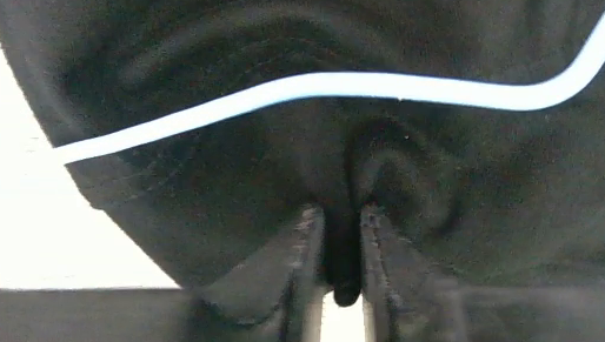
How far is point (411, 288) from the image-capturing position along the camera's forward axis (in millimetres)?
81

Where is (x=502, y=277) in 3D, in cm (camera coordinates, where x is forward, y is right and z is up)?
(14.8, 6.0, -3.2)

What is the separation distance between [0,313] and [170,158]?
0.107m

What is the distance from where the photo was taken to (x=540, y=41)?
0.422 feet

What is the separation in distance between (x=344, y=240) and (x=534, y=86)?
0.220 ft

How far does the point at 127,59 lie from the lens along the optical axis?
0.432ft

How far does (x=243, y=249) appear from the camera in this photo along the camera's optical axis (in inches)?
5.81

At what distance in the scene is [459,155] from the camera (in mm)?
140

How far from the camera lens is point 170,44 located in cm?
13.0

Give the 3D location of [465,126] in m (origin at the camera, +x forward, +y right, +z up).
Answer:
(0.138, 0.046, 0.012)

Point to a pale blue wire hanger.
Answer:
[380, 88]

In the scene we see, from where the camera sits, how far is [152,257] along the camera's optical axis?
150mm

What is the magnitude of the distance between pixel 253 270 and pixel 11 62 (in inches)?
3.23

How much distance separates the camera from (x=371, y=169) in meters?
0.139

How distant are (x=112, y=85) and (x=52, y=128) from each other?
0.019 metres
